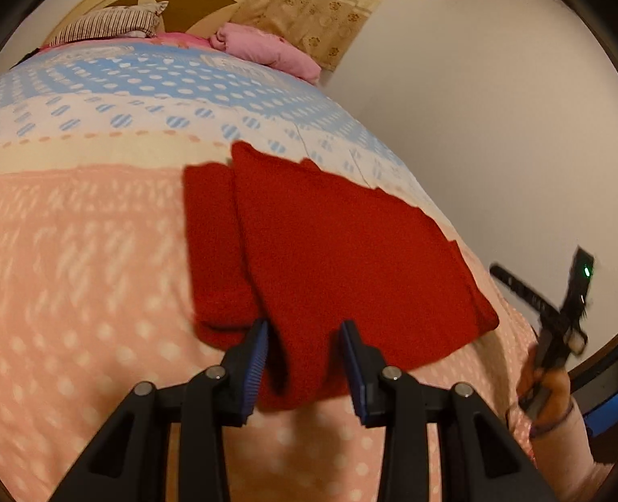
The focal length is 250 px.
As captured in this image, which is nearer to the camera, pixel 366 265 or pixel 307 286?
pixel 307 286

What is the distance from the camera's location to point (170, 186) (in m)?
0.184

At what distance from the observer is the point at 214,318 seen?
12.1 centimetres

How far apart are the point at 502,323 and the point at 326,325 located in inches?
19.15

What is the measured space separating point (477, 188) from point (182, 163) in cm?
159.7

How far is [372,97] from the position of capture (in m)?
1.812

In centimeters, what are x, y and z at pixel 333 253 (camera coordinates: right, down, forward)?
(2.0, 0.2, 20.0)

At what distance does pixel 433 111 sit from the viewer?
1.411 meters

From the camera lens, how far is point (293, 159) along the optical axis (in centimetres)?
33.7

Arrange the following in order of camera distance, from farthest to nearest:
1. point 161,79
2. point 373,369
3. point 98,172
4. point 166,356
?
1. point 161,79
2. point 98,172
3. point 166,356
4. point 373,369

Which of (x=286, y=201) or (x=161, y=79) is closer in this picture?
(x=286, y=201)

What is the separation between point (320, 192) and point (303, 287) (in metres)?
0.145

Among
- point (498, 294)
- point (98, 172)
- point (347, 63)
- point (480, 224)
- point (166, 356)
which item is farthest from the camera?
point (347, 63)

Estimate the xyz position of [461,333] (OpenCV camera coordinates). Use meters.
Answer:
(0.181, 0.094, 0.239)

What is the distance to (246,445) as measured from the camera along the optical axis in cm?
9.2

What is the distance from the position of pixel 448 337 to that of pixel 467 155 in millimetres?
1544

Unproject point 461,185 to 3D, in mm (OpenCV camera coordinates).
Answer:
(981, -432, 1332)

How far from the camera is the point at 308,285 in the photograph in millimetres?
159

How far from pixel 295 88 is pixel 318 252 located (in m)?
0.818

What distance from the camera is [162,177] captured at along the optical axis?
184 millimetres

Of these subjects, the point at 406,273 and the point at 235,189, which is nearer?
the point at 235,189

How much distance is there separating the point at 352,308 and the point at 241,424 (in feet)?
0.395

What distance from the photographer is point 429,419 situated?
62 millimetres
